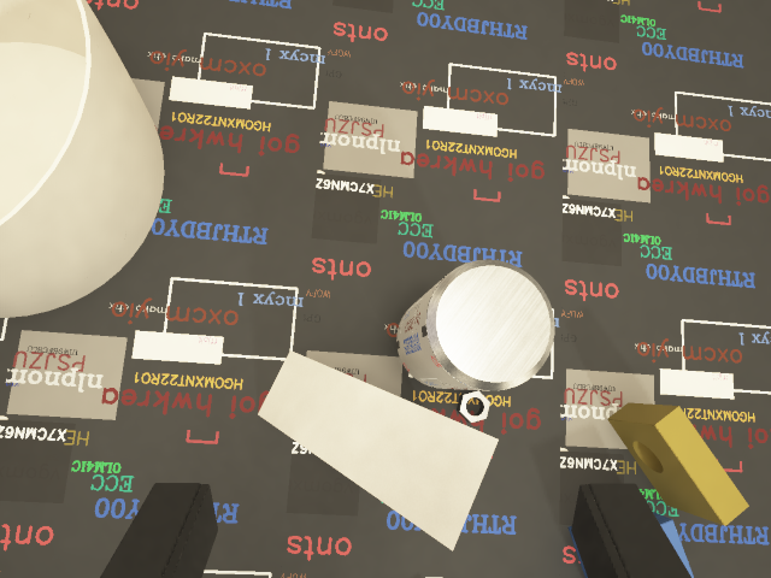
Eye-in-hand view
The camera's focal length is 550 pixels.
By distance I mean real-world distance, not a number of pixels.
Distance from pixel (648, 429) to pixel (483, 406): 10.3 cm
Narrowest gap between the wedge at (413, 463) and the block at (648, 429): 13.0 cm
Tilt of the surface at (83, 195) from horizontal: 89 deg
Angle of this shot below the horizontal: 78 deg
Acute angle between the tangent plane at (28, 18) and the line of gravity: 3 deg
